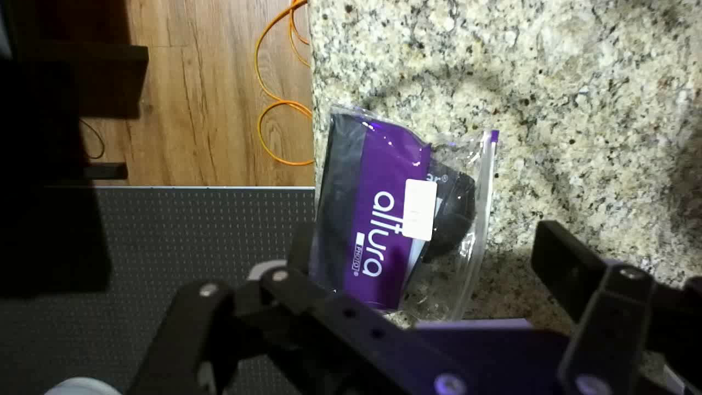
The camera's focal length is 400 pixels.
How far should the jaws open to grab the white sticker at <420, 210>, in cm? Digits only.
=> 2.6
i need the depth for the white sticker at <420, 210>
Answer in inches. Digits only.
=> 13.4
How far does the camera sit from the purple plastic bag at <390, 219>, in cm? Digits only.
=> 35.1
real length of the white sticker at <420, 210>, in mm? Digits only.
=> 51
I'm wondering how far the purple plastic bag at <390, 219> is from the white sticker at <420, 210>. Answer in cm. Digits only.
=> 2.8
